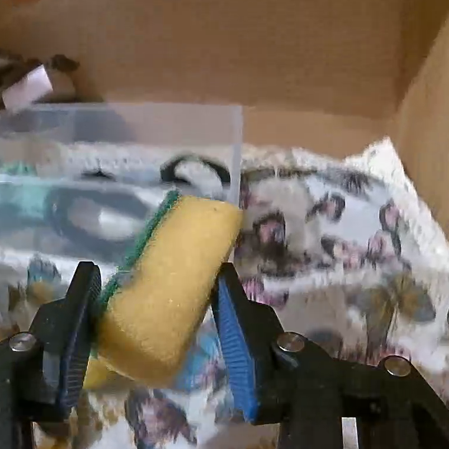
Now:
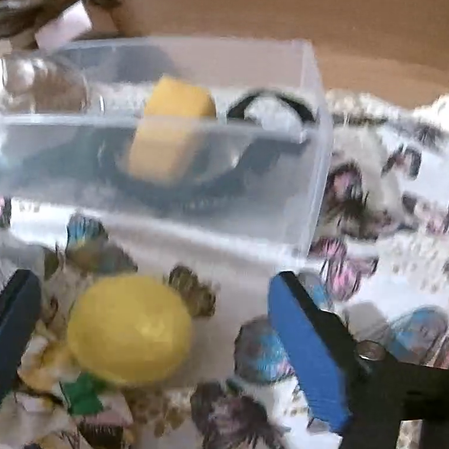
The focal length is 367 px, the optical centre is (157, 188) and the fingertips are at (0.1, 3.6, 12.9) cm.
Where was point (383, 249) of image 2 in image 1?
[298, 284]
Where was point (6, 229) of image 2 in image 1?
out of view
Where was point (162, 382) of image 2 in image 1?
[102, 389]
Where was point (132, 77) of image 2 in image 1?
[86, 138]
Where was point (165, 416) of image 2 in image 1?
[104, 416]
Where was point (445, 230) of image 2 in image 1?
[362, 266]
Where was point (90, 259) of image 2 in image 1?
[46, 296]
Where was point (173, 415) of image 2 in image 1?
[110, 415]
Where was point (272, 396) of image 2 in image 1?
[190, 401]
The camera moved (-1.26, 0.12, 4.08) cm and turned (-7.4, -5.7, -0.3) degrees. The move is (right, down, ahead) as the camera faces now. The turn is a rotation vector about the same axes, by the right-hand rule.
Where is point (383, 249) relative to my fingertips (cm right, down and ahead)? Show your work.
Same point in image 1: (298, 284)
Lens distortion: too large to triangulate
Depth by eye ~ 16.6 cm
Right of the camera ~ 12.1 cm
Down from the camera ~ 3.3 cm
Offset = (right, down, depth) - fingertips = (12.1, 3.3, 16.6) - (0.1, 3.6, 12.9) = (12.0, -0.3, 3.7) cm
Is that point where the fingertips would close? no
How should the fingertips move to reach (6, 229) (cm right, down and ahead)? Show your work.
Same point in image 1: out of view, so can't triangulate
Depth by eye ~ 20.4 cm
Right of the camera ~ -9.0 cm
Down from the camera ~ 2.5 cm
Offset = (right, down, depth) - fingertips = (-9.0, 2.5, 20.4) - (0.1, 3.6, 12.9) = (-9.1, -1.1, 7.5) cm
Is that point where the fingertips would close? no
